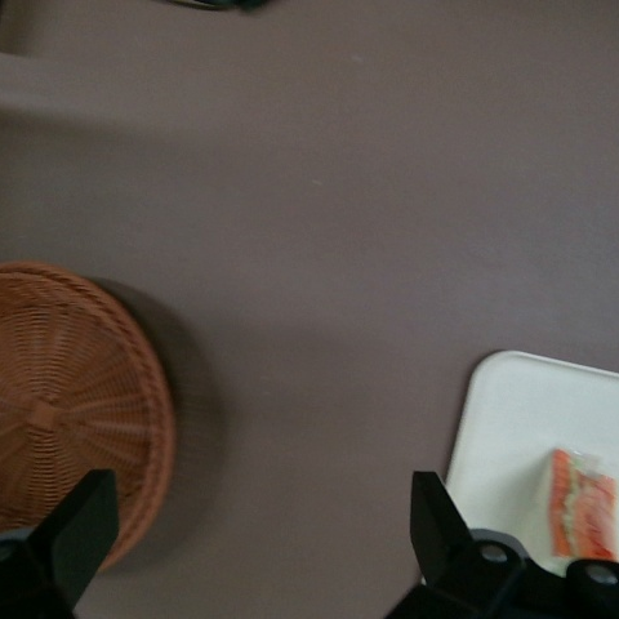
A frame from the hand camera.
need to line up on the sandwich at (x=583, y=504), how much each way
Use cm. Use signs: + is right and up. [21.9, -12.0]
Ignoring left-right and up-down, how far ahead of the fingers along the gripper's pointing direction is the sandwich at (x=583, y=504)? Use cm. 18.6
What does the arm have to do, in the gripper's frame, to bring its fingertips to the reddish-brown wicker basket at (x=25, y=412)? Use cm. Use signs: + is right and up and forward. [-26.0, -9.4, 31.3]
